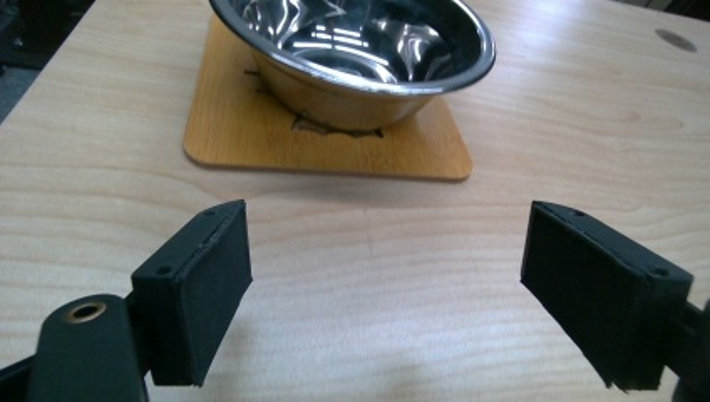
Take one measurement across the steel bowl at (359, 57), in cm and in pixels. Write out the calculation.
Actual size: about 10.4 cm
Edges: (257, 65), (493, 65)
Apparent size = 493 - 257 = 236 px
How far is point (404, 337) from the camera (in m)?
0.13
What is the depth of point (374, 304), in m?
0.13
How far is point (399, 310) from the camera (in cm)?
13.5
